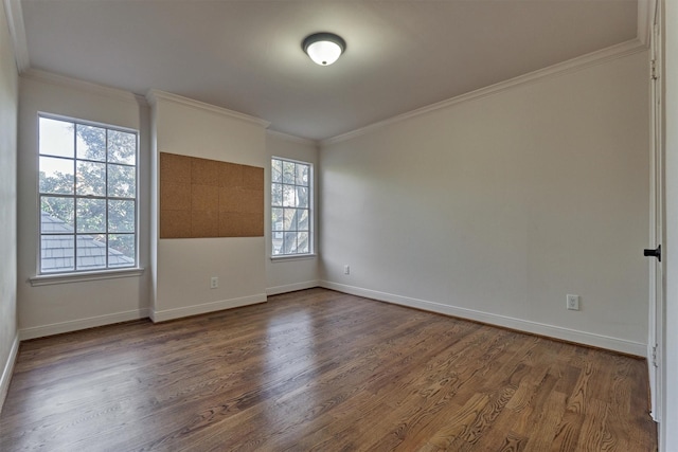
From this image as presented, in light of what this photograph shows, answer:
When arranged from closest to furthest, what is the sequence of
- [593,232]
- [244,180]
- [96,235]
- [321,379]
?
[321,379], [593,232], [96,235], [244,180]

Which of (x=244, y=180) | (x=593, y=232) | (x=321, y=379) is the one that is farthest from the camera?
(x=244, y=180)

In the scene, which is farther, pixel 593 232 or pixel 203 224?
pixel 203 224

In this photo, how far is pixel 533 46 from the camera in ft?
8.22

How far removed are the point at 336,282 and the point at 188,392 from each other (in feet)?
10.5

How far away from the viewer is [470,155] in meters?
3.43

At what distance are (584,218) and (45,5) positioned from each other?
4.37 m

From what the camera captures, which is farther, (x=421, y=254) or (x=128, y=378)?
(x=421, y=254)

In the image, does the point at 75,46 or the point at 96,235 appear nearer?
the point at 75,46

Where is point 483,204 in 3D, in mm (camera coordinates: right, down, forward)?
(1552, -227, 3324)

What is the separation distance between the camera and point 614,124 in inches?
99.7

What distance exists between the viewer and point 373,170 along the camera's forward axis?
14.6ft

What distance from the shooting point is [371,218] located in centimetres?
449

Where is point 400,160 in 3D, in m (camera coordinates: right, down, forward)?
(0.82, -0.87, 4.12)

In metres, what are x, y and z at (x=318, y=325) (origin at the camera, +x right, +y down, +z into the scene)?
(-0.22, 1.06, 3.29)

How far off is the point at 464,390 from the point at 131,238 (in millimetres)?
3634

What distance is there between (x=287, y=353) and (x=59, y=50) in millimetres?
3133

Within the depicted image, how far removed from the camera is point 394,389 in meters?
2.01

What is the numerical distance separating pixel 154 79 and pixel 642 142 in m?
4.32

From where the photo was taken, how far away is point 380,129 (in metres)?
4.38

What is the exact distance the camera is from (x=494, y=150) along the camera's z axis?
10.6 ft

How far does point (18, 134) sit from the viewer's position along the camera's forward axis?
281 centimetres

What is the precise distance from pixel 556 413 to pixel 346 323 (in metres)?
1.98
